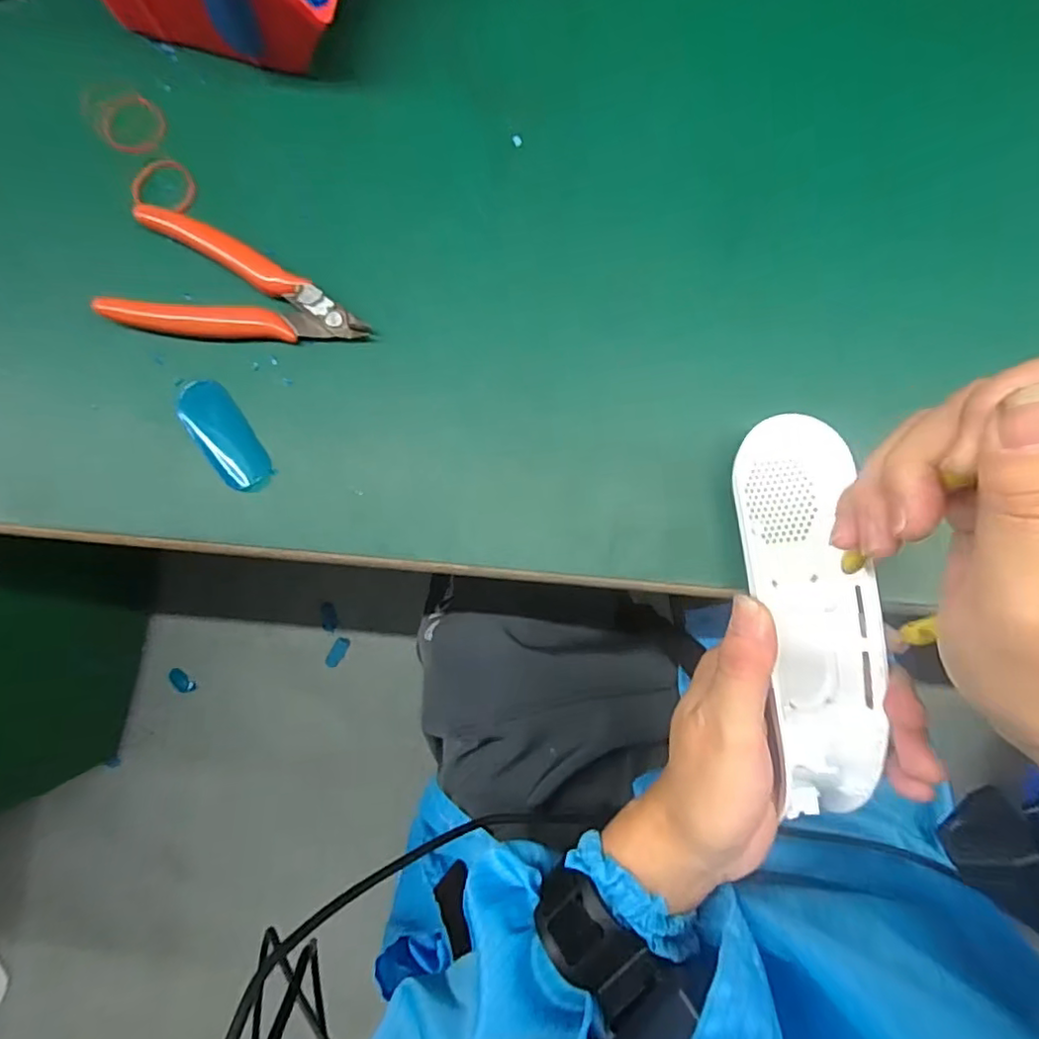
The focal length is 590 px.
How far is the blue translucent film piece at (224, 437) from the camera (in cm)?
27.8
